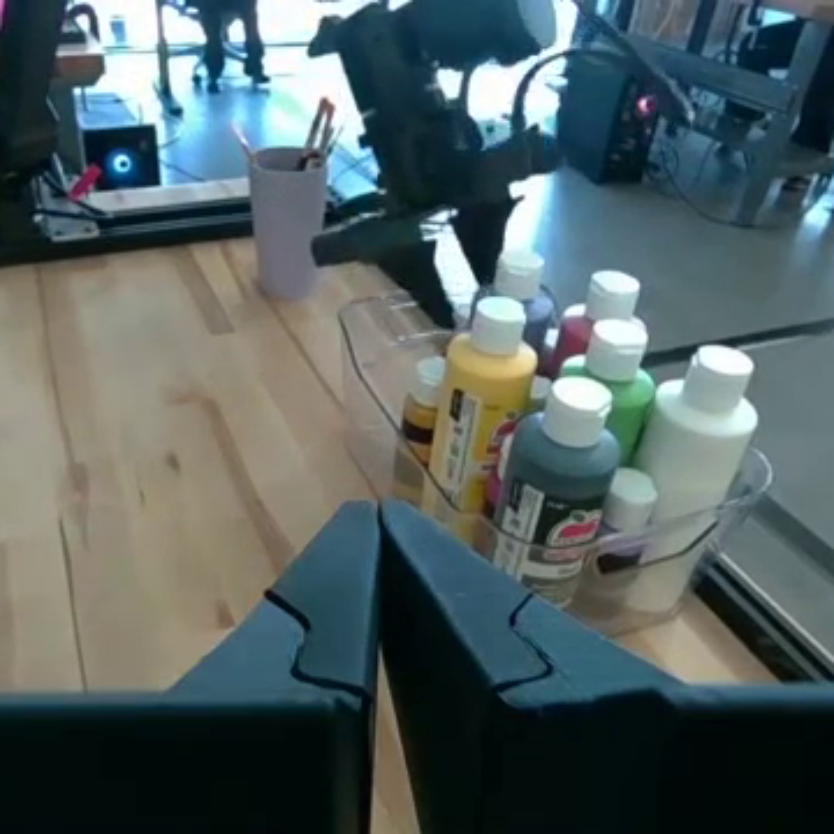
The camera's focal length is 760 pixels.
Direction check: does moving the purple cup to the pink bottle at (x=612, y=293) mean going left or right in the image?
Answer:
right
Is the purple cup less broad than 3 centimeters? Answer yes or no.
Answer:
no
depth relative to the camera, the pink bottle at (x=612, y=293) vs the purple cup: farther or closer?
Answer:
closer
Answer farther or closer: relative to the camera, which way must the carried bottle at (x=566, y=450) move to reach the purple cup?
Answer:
farther
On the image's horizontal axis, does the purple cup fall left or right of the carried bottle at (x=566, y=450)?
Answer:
left
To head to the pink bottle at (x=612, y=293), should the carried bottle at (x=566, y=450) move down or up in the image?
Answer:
up
